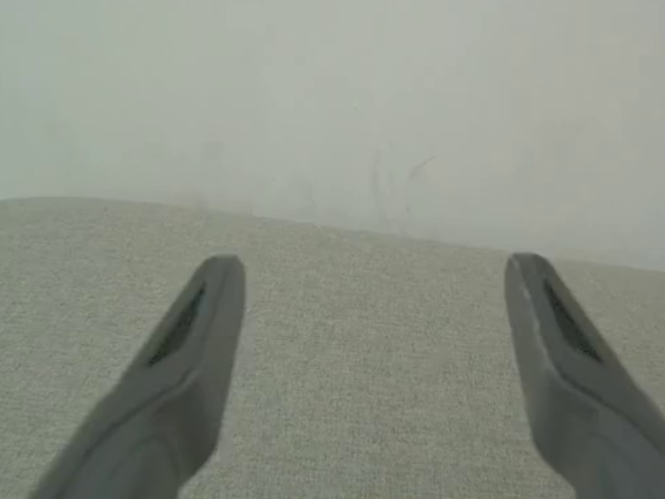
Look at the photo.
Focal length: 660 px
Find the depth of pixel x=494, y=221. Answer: 23.4in
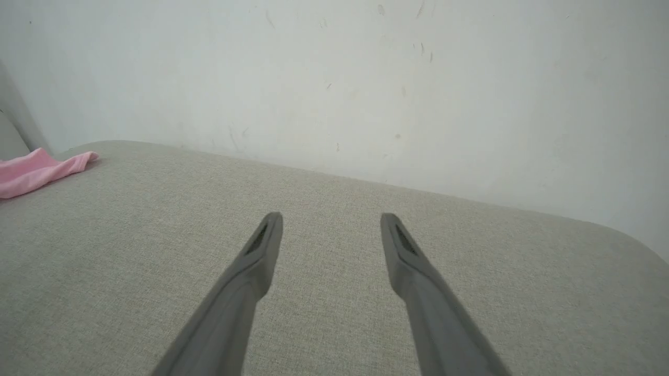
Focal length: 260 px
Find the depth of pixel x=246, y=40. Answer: 19.6in
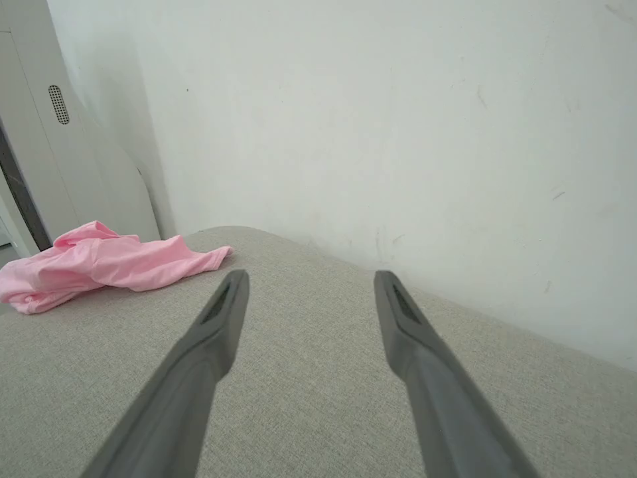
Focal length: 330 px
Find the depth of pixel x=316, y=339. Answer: 12.6in
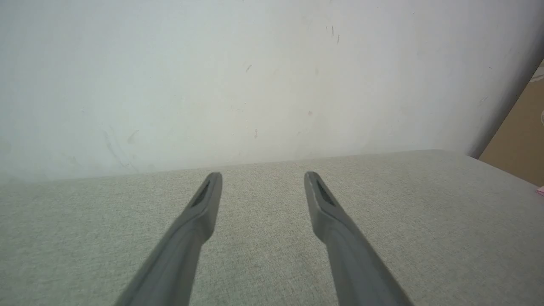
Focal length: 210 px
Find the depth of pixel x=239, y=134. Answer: 17.5in
